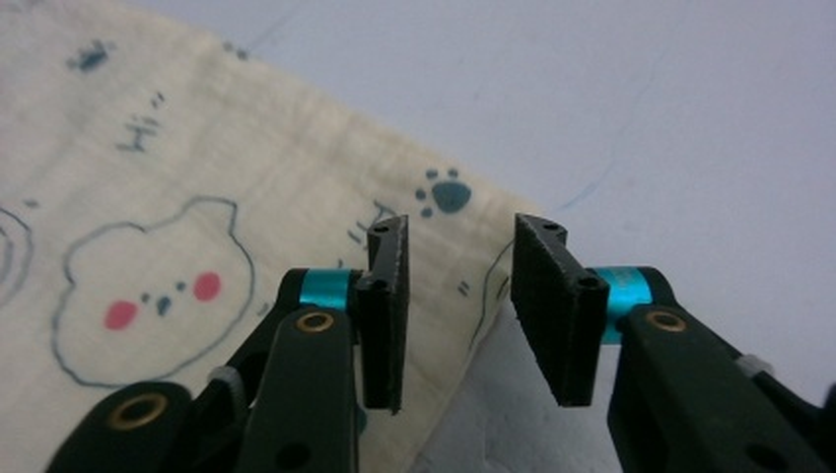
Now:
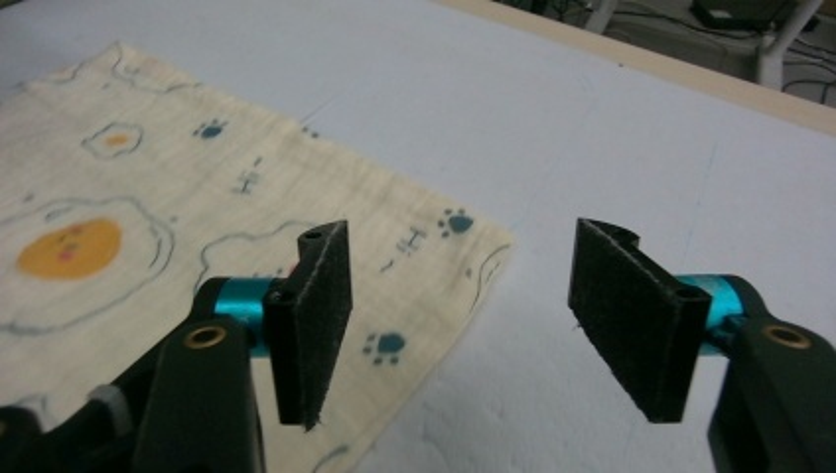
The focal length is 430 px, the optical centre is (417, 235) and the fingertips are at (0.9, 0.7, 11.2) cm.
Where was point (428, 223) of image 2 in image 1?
[400, 194]
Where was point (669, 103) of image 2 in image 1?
out of view
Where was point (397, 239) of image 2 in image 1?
[350, 222]
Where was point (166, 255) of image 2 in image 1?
[21, 264]
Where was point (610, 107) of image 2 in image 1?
out of view
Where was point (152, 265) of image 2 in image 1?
[3, 281]
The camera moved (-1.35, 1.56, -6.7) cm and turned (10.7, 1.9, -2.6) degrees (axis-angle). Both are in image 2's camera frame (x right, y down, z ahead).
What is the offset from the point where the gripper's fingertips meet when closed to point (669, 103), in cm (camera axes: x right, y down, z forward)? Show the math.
Same point in image 1: out of view, so can't triangulate
Depth by eye ≈ 26.5 cm
Right of the camera ≈ 15.7 cm
Down from the camera ≈ -8.3 cm
From the fingertips = (right, down, depth) - fingertips = (15.7, -8.3, 26.5) - (0.9, 0.7, 11.2) = (14.8, -9.0, 15.3) cm
Between the fingers? no
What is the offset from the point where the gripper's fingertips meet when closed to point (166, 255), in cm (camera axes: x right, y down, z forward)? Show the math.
Same point in image 1: (21, 264)
Lens distortion: small
Without the rotation = (21, 264) rotated by (-10.7, -1.9, 2.6) degrees = (-20, 329)
Parallax in x = -20 - 166 = -186 px
Pixels from centre = -20 - 417 = -437 px
Depth = (focal length * move right - pixels from centre * move ahead) / parallax = (430 * (-1.35) - (-437) * (-6.7)) / (-186) = (-580.5 - 2927.9) / (-186) = -3508.4 / (-186) = 18.9 cm
Right of the camera = (x - centre x) * depth / focal length = (166 - 417) * 18.9 / 430 = -11.0 cm
Down from the camera = (y - centre y) * depth / focal length = (255 - 235) * 18.9 / 430 = 0.9 cm
From the fingertips = (right, down, depth) - fingertips = (-11.0, 0.9, 18.9) - (0.9, 0.7, 11.2) = (-11.9, 0.2, 7.7) cm
Between the fingers? no
